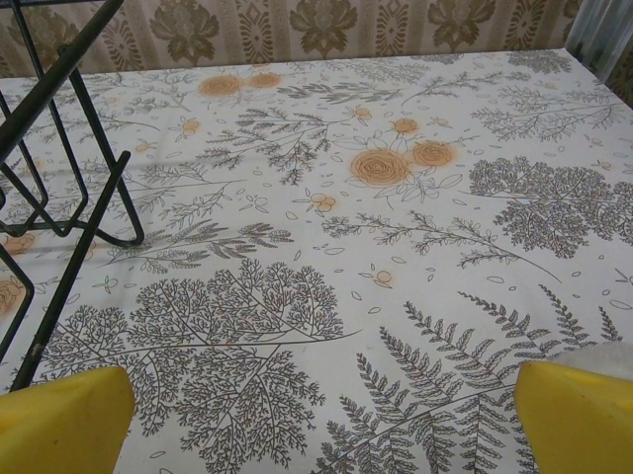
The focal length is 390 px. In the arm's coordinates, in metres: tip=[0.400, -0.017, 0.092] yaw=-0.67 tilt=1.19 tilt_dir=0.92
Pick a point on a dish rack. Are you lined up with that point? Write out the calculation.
Dish rack: at (62, 71)
Spot straight below the gripper: (330, 464)
Offset right in the picture ≈ -0.090 m
Offset up in the picture ≈ 0.097 m
Picture right, in the arm's axes = (cos(yaw), sin(yaw)) = (cos(-0.67), sin(-0.67)) = (0.784, -0.621)
Picture up, in the arm's axes = (-sin(yaw), cos(yaw)) = (0.621, 0.784)
Move = offset right × picture right + offset up × picture up = -0.090 × (0.784, -0.621) + 0.097 × (0.621, 0.784) = (-0.010, 0.132) m
Goal = tip + move = (0.400, -0.017) + (-0.010, 0.132) = (0.390, 0.115) m
Distance to move = √((-0.010)² + 0.132²) = 0.132 m
Lined up (within 0.02 m)? 0.132 ≥ 0.02, so no
